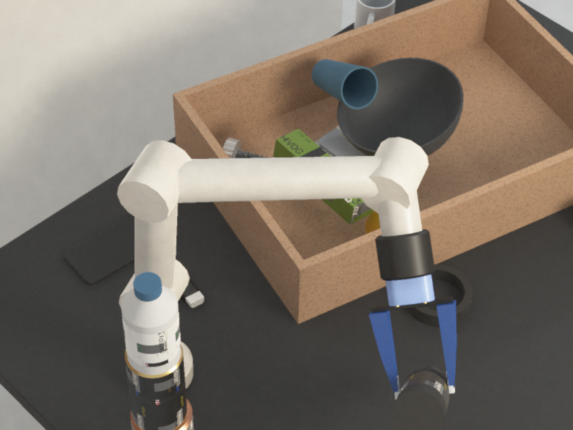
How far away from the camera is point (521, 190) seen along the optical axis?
1.993m

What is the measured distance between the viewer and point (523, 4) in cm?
242.3

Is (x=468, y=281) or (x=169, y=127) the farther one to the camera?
(x=169, y=127)

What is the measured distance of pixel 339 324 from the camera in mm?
1935

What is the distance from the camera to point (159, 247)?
1.628 metres

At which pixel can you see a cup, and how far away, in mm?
[346,82], 2126 mm

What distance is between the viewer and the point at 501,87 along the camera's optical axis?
2272mm

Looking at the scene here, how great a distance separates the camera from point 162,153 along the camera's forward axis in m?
1.560

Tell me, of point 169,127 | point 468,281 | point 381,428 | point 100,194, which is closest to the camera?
point 381,428

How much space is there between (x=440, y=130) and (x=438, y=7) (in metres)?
0.242

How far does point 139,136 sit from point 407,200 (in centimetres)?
107.3

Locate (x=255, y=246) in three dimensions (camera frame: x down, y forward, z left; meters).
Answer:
(0.046, 1.982, 0.046)

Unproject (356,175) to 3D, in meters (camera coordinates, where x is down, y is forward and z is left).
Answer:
(-0.047, 1.613, -0.083)

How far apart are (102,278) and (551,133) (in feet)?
2.521

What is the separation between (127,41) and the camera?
7.912 ft

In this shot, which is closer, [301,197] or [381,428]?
[301,197]

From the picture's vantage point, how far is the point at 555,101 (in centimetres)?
221.8

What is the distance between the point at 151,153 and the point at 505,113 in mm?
850
